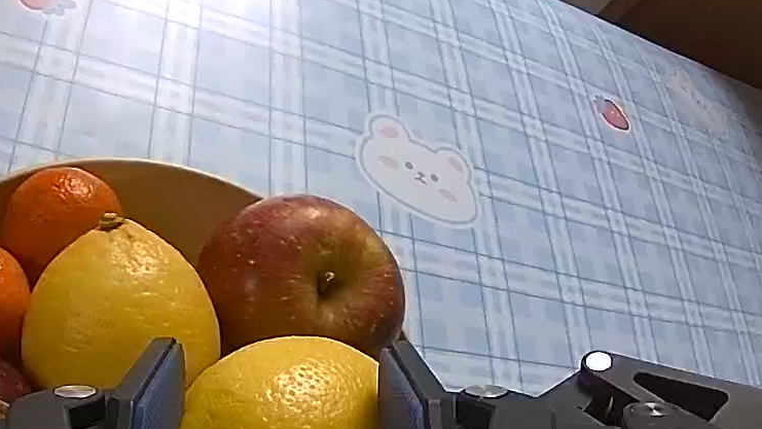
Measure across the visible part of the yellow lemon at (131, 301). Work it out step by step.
True size ~ 4.8 cm
Opposite edges: (31, 301), (209, 301)
Size in the image = 209 - 31 = 178 px
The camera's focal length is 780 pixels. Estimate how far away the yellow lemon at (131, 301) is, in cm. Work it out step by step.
Depth = focal length * true size / size in the image = 780 * 4.8 / 178 = 21.0 cm
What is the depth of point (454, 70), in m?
0.413
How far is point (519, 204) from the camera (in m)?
0.376
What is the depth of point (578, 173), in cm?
41.5
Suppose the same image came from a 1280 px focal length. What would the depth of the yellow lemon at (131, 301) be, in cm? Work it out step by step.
Depth = focal length * true size / size in the image = 1280 * 4.8 / 178 = 34.5 cm
